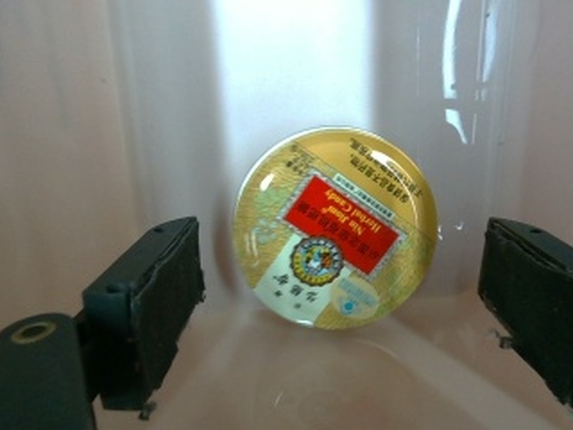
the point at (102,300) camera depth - 2.6 inches
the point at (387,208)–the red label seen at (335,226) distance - 0.7 inches
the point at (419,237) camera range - 5.1 inches
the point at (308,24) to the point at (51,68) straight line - 3.6 inches
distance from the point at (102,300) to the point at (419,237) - 3.9 inches
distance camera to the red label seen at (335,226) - 5.0 inches
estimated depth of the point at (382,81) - 5.6 inches
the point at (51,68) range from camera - 5.5 inches
